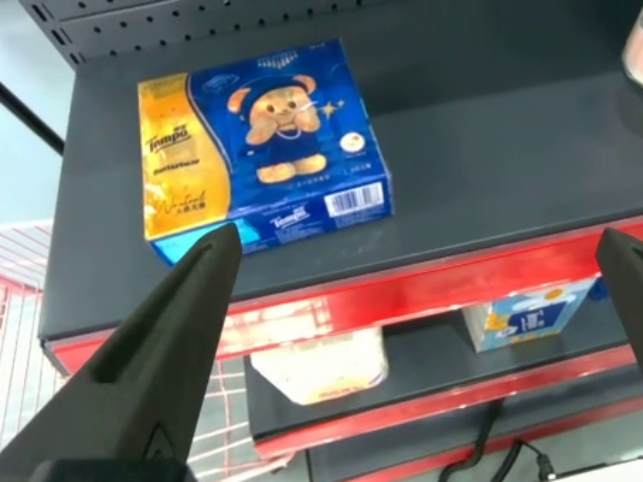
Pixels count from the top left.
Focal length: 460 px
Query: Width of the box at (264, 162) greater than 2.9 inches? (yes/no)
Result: yes
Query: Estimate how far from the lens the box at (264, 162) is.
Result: 305 millimeters
